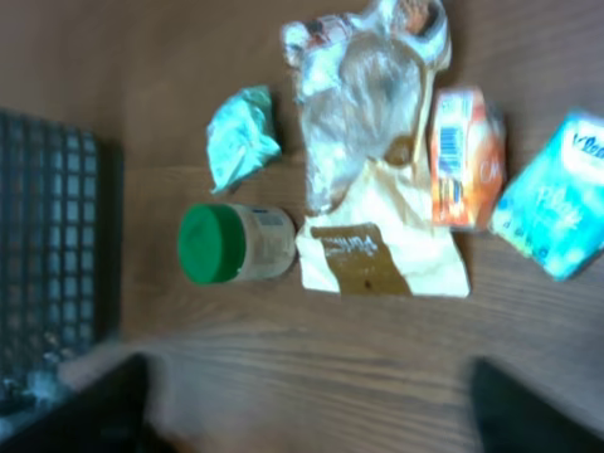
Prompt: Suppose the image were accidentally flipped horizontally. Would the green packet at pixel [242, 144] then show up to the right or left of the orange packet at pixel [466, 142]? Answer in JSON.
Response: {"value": "right"}

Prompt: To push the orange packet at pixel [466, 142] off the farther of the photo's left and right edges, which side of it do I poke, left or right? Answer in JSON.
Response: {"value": "right"}

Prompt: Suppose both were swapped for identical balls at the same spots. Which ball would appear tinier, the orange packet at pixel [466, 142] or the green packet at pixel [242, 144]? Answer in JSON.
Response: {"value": "the green packet"}

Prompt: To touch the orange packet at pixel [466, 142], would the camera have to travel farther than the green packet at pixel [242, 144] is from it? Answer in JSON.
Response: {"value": "no"}

